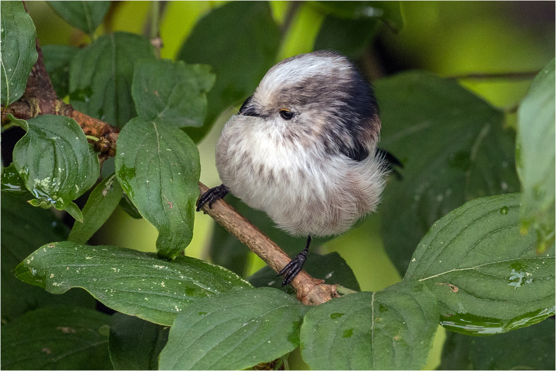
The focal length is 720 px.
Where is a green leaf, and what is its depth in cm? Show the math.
Position in the image: (126, 279)
Edge pixels: (18, 265), (250, 285)
Size in pixels = sqrt((250 - 18)^2 + (285 - 265)^2) = 233 px
Real size: about 5.6 cm
Distance from the camera = focal length * real size / size in pixels = 720 * 5.6 / 233 = 17.3 cm
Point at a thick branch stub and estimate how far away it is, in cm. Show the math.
Position in the image: (268, 251)
Edge pixels: (199, 187), (327, 301)
Size in pixels = sqrt((327 - 199)^2 + (301 - 187)^2) = 171 px
Real size: about 4.7 cm
Distance from the camera = focal length * real size / size in pixels = 720 * 4.7 / 171 = 19.8 cm
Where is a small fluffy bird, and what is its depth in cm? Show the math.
Position in the image: (304, 149)
Edge pixels: (282, 284), (327, 52)
Size in pixels = sqrt((327 - 282)^2 + (284 - 52)^2) = 236 px
Real size: about 7.5 cm
Distance from the camera = focal length * real size / size in pixels = 720 * 7.5 / 236 = 22.9 cm
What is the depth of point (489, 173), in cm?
26.7
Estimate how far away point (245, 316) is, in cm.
16.6
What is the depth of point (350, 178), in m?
0.229
